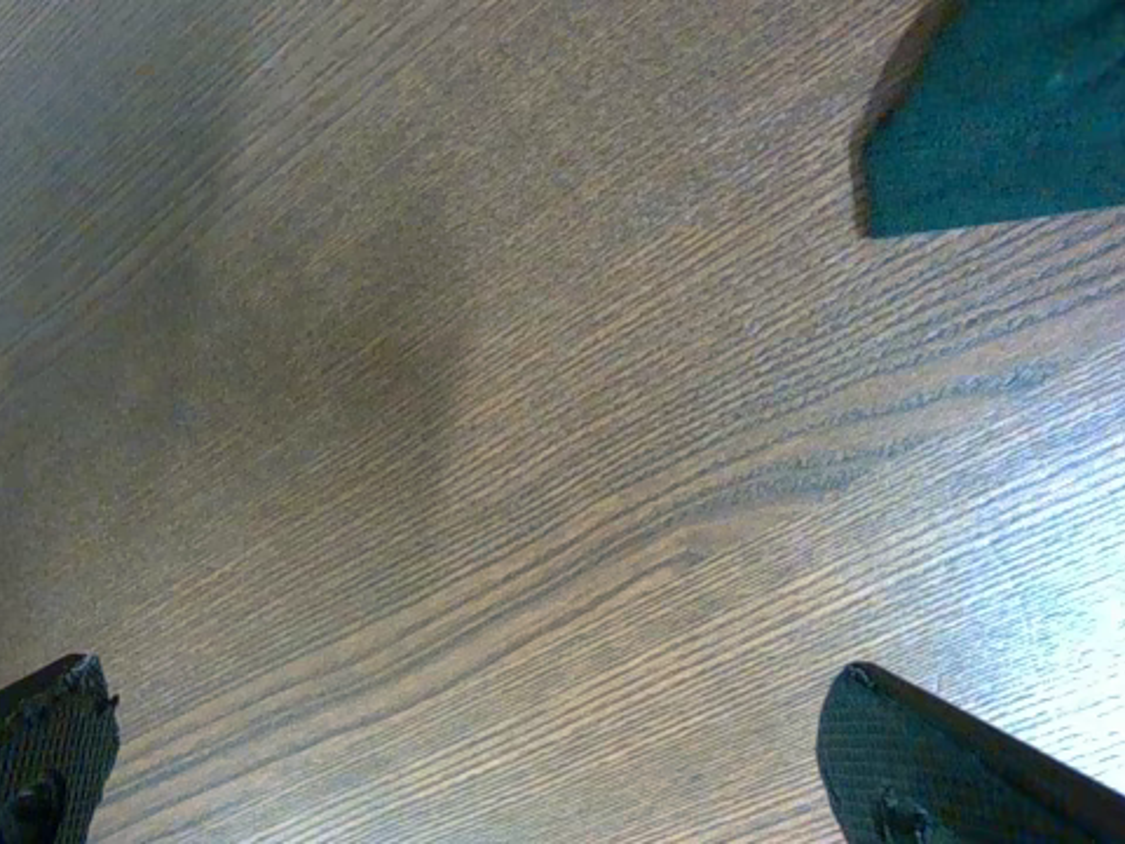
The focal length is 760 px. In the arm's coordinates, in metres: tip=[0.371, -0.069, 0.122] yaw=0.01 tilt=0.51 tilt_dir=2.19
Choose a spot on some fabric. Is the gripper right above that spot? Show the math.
Fabric: at (1060, 116)
Where the gripper would land: (606, 531)
Error right in the image ≈ 0.109 m
Error up in the image ≈ 0.108 m
Image right, in the arm's axes = (cos(yaw), sin(yaw)) = (cos(0.01), sin(0.01)) = (1.000, 0.010)
Image up, in the arm's axes = (-sin(yaw), cos(yaw)) = (-0.010, 1.000)
Move = error right · image right + error up · image up = 0.109 · (1.000, 0.010) + 0.108 · (-0.010, 1.000) = (0.108, 0.109) m
Target = tip + move = (0.371, -0.069) + (0.108, 0.109) = (0.479, 0.040) m
Length of the move = √(0.108² + 0.109²) = 0.153 m
Lined up (within 0.02 m)? 0.153 ≥ 0.02, so no
